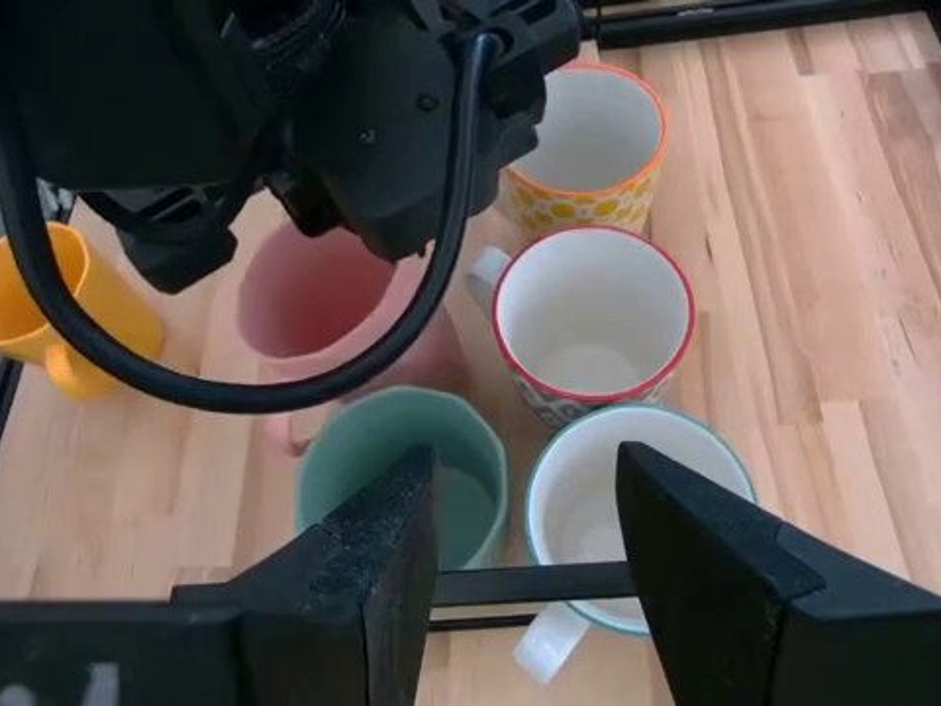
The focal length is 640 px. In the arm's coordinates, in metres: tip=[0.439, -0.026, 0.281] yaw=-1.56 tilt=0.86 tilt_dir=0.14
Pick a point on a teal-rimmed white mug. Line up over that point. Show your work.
Teal-rimmed white mug: pixel (583, 489)
Spot straight below the gripper: (555, 569)
Error right in the image ≈ 0.011 m
Error up in the image ≈ 0.035 m
Image right, in the arm's axes = (cos(yaw), sin(yaw)) = (cos(-1.56), sin(-1.56)) = (0.011, -1.000)
Image up, in the arm's axes = (-sin(yaw), cos(yaw)) = (1.000, 0.011)
Move = error right × image right + error up × image up = 0.011 × (0.011, -1.000) + 0.035 × (1.000, 0.011) = (0.035, -0.011) m
Goal = tip + move = (0.439, -0.026) + (0.035, -0.011) = (0.474, -0.037) m
Distance to move = √(0.035² + (-0.011)²) = 0.037 m
Lined up before moving (within 0.02 m)? 0.037 ≥ 0.02, so no
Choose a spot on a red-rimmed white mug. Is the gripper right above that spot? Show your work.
Red-rimmed white mug: pixel (593, 324)
Spot straight below the gripper: (555, 569)
Error right in the image ≈ 0.025 m
Error up in the image ≈ 0.144 m
Image right, in the arm's axes = (cos(yaw), sin(yaw)) = (cos(-1.56), sin(-1.56)) = (0.011, -1.000)
Image up, in the arm's axes = (-sin(yaw), cos(yaw)) = (1.000, 0.011)
Move = error right × image right + error up × image up = 0.025 × (0.011, -1.000) + 0.144 × (1.000, 0.011) = (0.144, -0.023) m
Goal = tip + move = (0.439, -0.026) + (0.144, -0.023) = (0.583, -0.049) m
Distance to move = √(0.144² + (-0.023)²) = 0.146 m
Lined up (within 0.02 m)? 0.146 ≥ 0.02, so no
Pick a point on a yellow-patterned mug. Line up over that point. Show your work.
Yellow-patterned mug: pixel (589, 146)
Spot straight below the gripper: (555, 569)
Error right in the image ≈ 0.029 m
Error up in the image ≈ 0.230 m
Image right, in the arm's axes = (cos(yaw), sin(yaw)) = (cos(-1.56), sin(-1.56)) = (0.011, -1.000)
Image up, in the arm's axes = (-sin(yaw), cos(yaw)) = (1.000, 0.011)
Move = error right × image right + error up × image up = 0.029 × (0.011, -1.000) + 0.230 × (1.000, 0.011) = (0.230, -0.026) m
Goal = tip + move = (0.439, -0.026) + (0.230, -0.026) = (0.669, -0.052) m
Distance to move = √(0.230² + (-0.026)²) = 0.231 m
Lined up before moving (within 0.02 m)? 0.231 ≥ 0.02, so no
